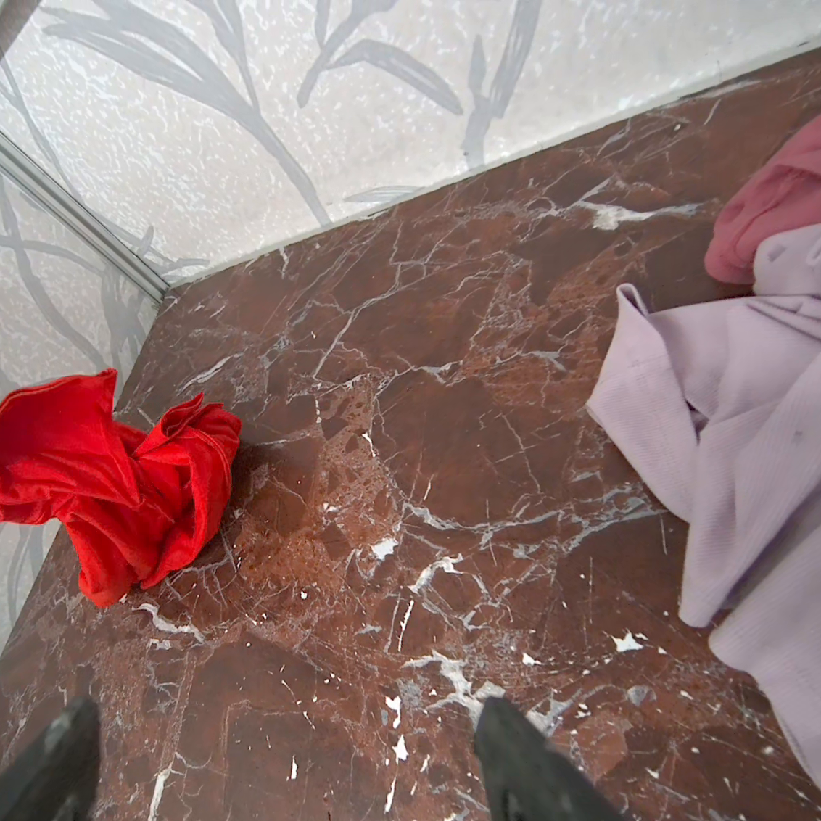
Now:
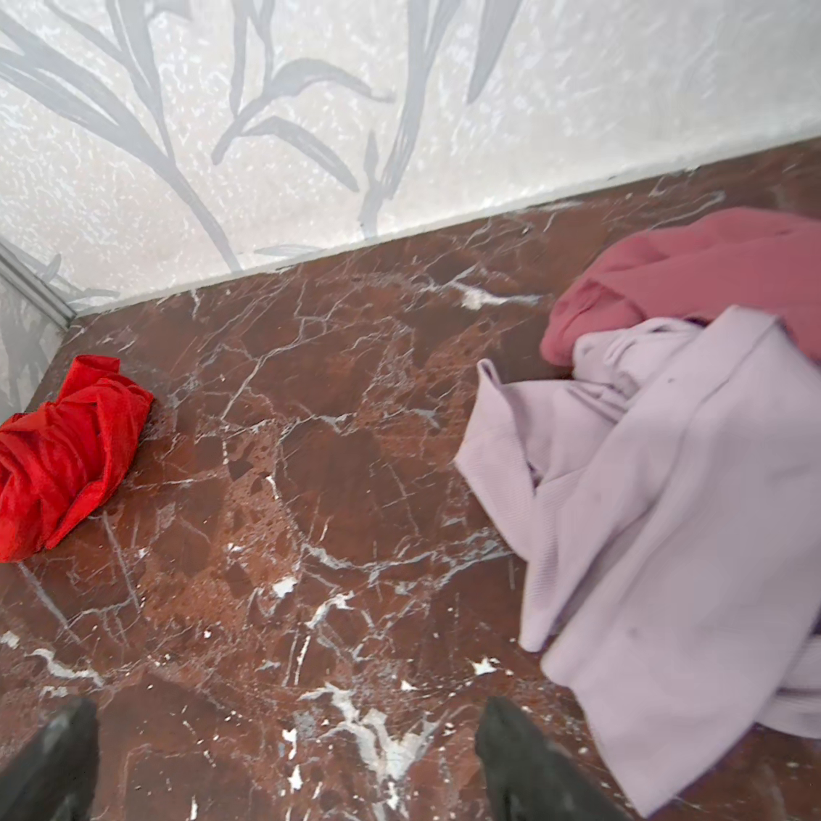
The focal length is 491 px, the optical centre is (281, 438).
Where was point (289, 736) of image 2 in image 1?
[393, 704]
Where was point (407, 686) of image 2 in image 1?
[529, 659]
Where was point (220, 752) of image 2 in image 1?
[319, 714]
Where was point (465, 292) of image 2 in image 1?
[597, 211]
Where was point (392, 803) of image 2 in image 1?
hidden
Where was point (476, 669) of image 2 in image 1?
[618, 644]
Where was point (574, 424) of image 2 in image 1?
[758, 349]
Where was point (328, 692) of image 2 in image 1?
[436, 661]
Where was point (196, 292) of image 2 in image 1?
[284, 250]
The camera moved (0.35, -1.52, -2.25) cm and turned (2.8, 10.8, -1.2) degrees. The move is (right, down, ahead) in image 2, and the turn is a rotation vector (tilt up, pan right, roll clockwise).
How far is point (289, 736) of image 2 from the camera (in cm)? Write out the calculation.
In image 1: (393, 704)
Lens distortion: small, but non-square pixels can throw off triangulation
Depth ≈ 34.2 cm
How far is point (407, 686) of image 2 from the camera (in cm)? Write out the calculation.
In image 1: (529, 659)
Lens distortion: small, but non-square pixels can throw off triangulation
Depth ≈ 32.1 cm
